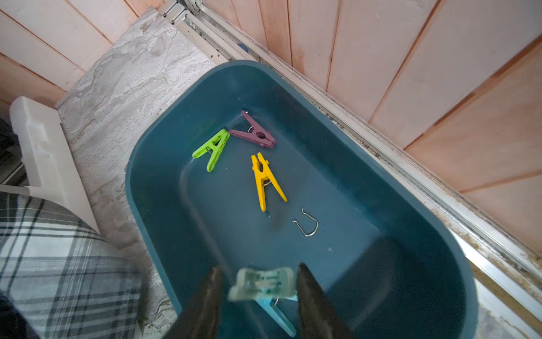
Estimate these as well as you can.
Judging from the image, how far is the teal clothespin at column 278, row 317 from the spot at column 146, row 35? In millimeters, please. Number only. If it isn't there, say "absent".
437
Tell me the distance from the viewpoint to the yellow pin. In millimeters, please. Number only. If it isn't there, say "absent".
197
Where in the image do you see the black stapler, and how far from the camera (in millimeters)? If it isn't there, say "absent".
absent
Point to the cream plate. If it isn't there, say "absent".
absent
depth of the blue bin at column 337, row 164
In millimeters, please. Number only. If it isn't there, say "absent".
163
